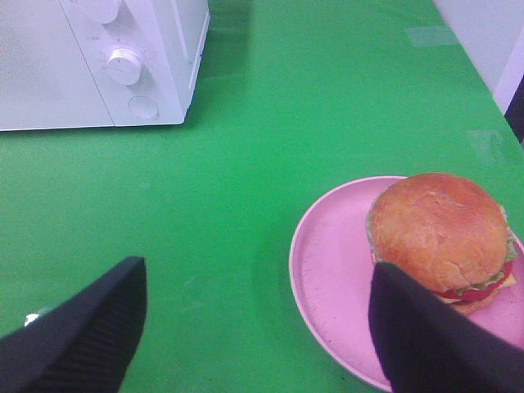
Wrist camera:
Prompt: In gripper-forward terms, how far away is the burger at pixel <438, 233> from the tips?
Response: about 15.6 cm

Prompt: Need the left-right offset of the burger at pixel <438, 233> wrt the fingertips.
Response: 12.8 cm to the right

